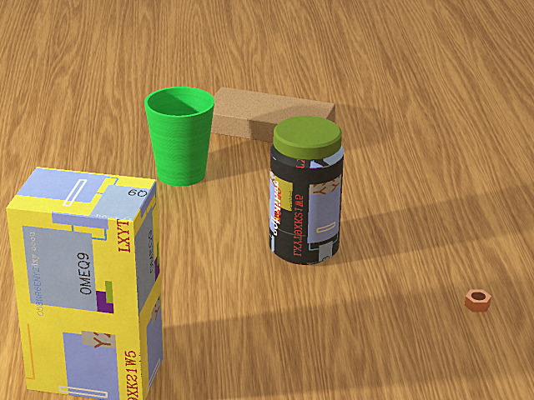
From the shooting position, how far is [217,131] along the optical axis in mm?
1296

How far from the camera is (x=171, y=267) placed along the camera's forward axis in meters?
1.07

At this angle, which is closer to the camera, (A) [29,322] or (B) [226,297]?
(A) [29,322]

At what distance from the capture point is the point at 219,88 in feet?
4.41

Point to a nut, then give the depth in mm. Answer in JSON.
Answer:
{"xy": [477, 301], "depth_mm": 1014}

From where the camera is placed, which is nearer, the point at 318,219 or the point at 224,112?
the point at 318,219

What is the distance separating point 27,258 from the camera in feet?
2.82

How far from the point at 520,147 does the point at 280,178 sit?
1.168ft

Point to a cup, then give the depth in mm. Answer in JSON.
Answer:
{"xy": [180, 133], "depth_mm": 1160}

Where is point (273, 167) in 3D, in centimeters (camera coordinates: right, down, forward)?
(0.5, -2.9, 104.2)

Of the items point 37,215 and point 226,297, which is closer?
point 37,215

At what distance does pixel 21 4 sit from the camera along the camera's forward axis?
162.3 centimetres

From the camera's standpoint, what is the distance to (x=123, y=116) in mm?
1333

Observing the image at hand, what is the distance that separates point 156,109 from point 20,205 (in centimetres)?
37.6

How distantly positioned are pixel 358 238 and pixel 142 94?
38.5 cm

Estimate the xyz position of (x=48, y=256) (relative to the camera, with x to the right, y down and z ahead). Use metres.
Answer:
(-0.156, 0.040, 0.854)

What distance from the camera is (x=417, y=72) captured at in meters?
1.44

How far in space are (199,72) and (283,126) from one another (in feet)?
1.35

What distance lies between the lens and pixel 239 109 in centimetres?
129.6
